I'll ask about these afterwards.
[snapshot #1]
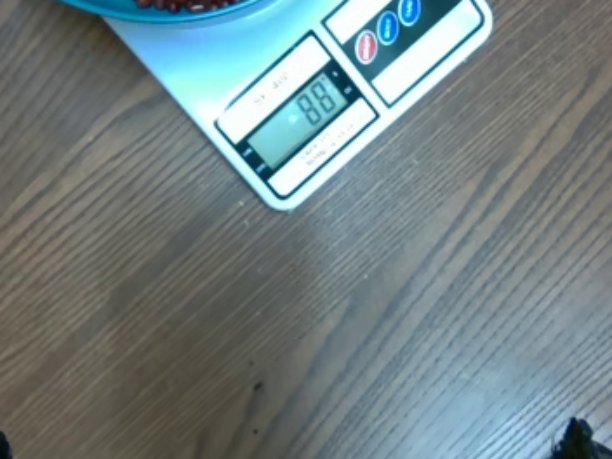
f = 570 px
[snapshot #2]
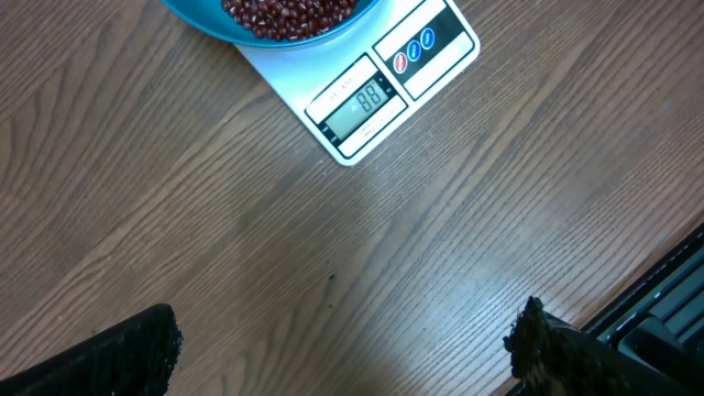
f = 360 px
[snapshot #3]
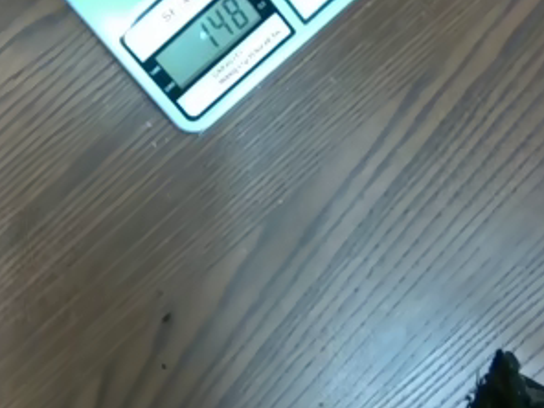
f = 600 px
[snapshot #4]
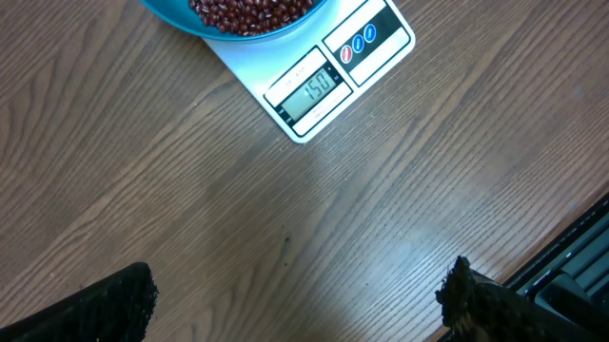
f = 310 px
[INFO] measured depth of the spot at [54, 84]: 29.7 cm.
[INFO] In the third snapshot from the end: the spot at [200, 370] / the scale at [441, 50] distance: 35.3 cm.
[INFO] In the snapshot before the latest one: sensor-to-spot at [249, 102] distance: 31.1 cm.
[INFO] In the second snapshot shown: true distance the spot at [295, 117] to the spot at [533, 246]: 24.5 cm.
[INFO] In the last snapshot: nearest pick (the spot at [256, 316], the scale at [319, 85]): The scale at [319, 85].
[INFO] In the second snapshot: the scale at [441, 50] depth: 28.6 cm.
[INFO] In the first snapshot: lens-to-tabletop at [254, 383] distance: 31.7 cm.
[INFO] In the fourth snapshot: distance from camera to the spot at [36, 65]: 29.5 cm.
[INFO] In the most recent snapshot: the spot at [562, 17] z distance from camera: 30.6 cm.
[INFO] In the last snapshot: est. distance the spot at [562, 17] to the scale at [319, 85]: 25.6 cm.
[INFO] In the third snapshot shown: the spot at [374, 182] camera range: 32.7 cm.
